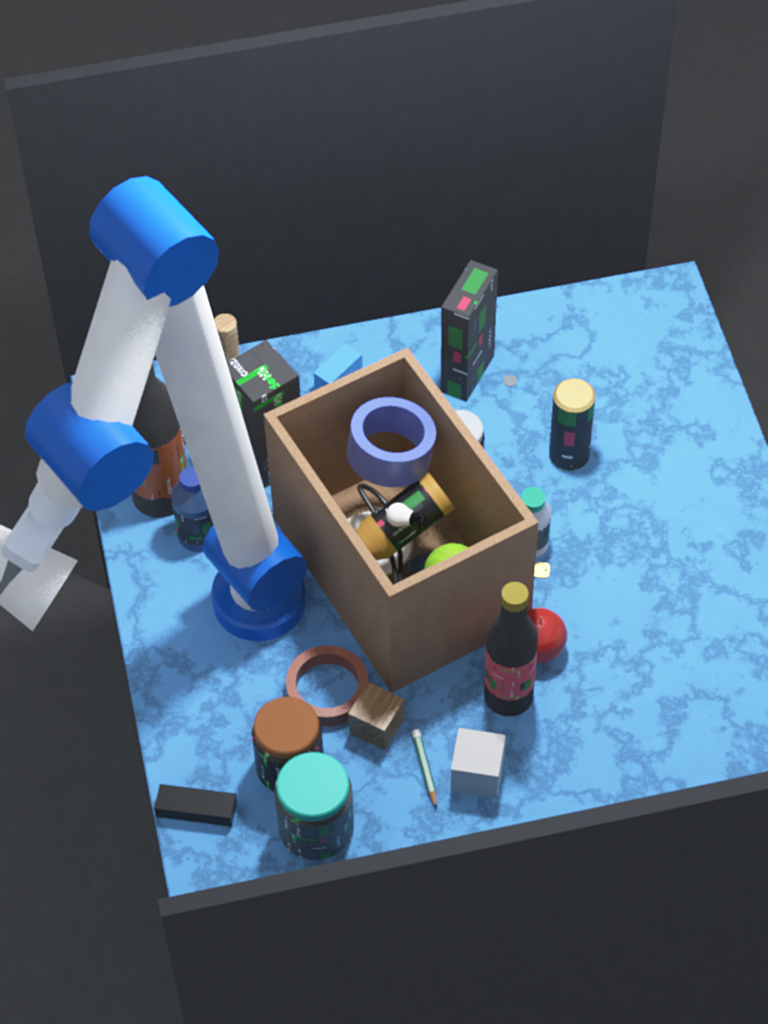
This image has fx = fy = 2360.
distance from camera to the jar at (314, 806) (metres):
2.65
distance from camera to the block at (376, 716) (metres):
2.79
distance from camera to the pencil at (424, 765) (metres):
2.79
